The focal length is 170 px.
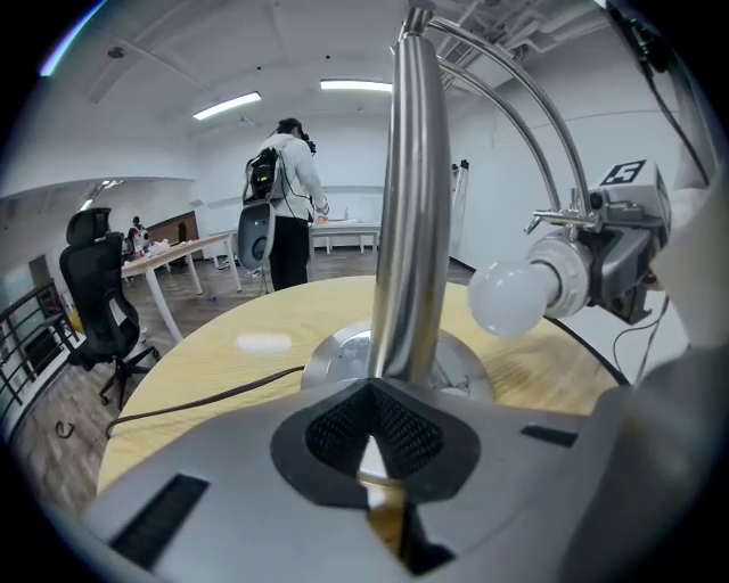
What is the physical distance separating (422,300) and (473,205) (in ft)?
11.093

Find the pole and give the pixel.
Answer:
[408, 228]

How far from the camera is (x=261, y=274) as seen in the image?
2535 mm

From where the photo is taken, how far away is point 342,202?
141.41 inches

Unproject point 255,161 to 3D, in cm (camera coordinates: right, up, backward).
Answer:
(-73.4, 87.9, -85.4)

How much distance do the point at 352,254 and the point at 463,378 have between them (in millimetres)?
3627

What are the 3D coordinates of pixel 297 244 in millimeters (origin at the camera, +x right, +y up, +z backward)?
(-505, 362, -1189)

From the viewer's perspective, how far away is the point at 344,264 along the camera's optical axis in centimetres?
292.9

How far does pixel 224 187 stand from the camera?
2.996 metres

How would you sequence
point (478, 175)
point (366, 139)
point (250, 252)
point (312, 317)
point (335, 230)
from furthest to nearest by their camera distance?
point (366, 139) → point (478, 175) → point (335, 230) → point (250, 252) → point (312, 317)

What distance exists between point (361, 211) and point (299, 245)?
2.972 meters

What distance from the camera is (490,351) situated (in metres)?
0.178

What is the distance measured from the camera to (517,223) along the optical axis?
1.719 meters

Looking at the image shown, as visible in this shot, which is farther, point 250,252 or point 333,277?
point 333,277

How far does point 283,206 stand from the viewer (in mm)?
1029

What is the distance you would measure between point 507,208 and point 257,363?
2932 millimetres

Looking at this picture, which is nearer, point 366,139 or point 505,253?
point 505,253

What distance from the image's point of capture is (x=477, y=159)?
83.91 inches
